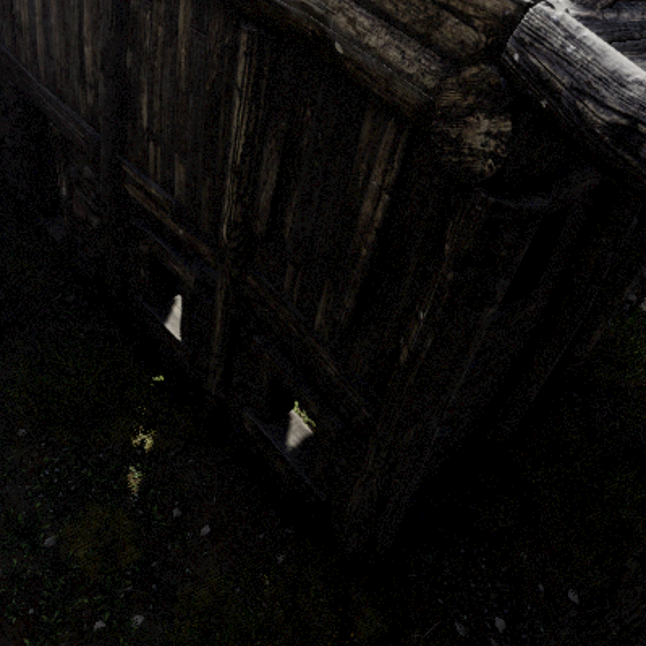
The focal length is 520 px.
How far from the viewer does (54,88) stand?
7.24 metres

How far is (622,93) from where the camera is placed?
2411 millimetres

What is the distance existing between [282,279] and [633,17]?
3.22 m

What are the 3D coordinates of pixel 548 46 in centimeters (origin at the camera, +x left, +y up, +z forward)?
(-111, 136, 255)

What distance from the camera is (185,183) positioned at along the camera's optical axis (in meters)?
5.63

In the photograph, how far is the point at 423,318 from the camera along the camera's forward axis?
364cm

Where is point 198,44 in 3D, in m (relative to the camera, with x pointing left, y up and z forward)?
(1.11, 2.48, 4.69)

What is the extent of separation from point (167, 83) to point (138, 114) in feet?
2.46

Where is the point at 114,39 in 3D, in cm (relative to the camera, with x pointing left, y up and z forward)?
(220, 299, 557)

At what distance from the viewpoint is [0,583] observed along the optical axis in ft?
16.5

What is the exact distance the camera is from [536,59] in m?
2.58

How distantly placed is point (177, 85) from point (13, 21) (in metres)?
4.26

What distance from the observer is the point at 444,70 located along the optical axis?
3018 mm

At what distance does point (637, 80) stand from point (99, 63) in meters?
5.49

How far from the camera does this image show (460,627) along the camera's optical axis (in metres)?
5.37

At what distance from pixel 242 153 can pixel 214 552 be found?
4.14m

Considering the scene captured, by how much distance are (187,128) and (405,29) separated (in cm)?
279

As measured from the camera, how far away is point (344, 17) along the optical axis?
3424mm
